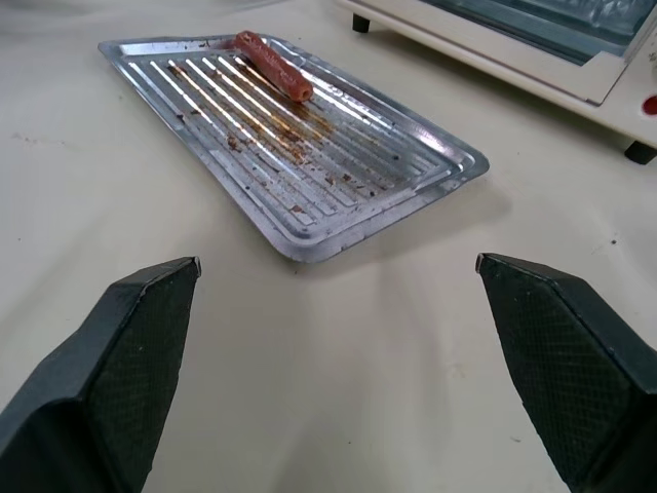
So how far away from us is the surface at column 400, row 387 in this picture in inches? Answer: 5.6
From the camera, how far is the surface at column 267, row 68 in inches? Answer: 11.6
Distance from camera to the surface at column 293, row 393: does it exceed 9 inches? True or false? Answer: false
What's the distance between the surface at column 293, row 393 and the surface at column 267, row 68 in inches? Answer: 9.5
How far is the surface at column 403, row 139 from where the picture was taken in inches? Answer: 10.7
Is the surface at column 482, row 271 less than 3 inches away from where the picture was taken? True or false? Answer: false
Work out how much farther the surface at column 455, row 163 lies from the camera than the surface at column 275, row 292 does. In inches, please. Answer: 3.5
